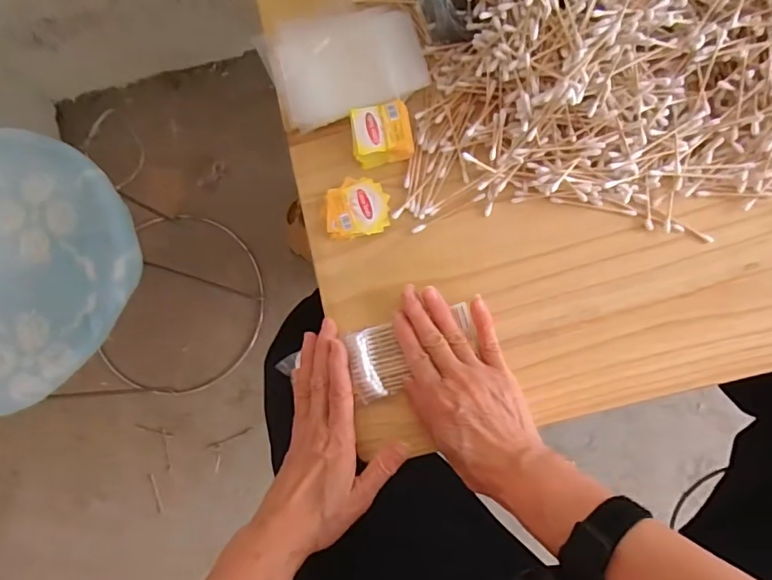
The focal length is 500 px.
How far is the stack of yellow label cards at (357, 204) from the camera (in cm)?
44.0
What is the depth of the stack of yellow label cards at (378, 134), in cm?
43.3
